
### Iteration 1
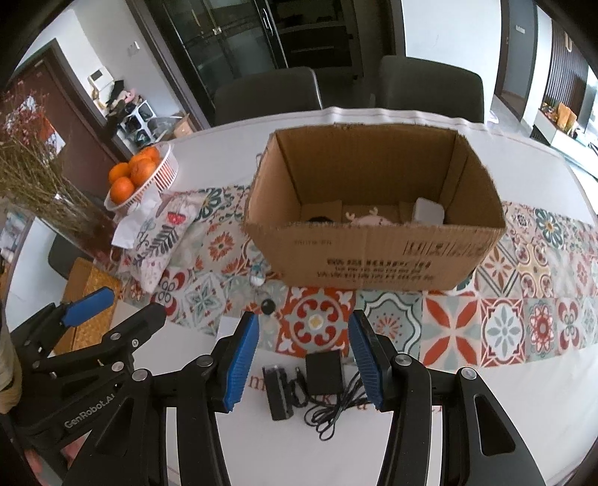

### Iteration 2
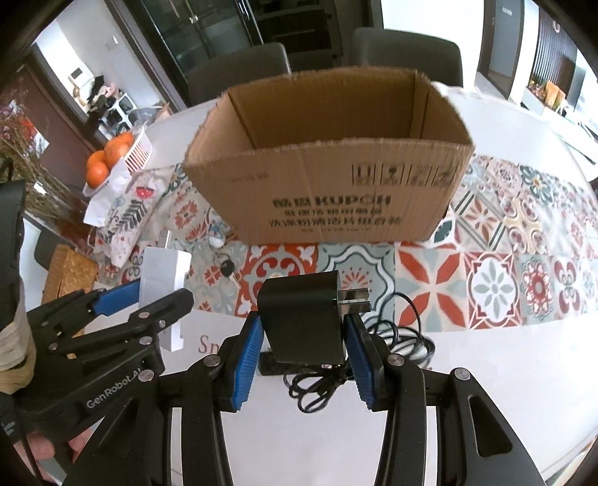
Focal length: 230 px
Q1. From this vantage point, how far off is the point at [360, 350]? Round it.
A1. Roughly 9 cm from the viewpoint.

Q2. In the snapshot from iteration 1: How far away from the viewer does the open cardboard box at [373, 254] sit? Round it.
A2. 20 cm.

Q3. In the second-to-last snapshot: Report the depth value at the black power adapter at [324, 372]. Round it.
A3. About 23 cm.

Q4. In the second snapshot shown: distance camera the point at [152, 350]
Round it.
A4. Maybe 8 cm.

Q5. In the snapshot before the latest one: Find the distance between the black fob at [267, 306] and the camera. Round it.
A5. Roughly 31 cm from the viewpoint.

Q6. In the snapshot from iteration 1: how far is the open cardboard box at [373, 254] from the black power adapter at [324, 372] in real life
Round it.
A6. About 14 cm, straight-line.

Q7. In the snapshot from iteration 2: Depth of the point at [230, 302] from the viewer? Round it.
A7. 27 cm, roughly.

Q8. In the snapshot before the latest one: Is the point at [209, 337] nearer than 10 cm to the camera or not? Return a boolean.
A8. false

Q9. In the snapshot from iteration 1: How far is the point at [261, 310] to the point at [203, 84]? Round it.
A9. Around 180 cm.

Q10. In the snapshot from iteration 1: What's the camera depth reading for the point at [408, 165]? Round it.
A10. Its depth is about 26 cm.

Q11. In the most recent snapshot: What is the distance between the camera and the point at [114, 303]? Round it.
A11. Looks like 13 cm.

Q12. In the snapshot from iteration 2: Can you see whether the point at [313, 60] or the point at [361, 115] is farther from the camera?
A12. The point at [313, 60] is the more distant one.

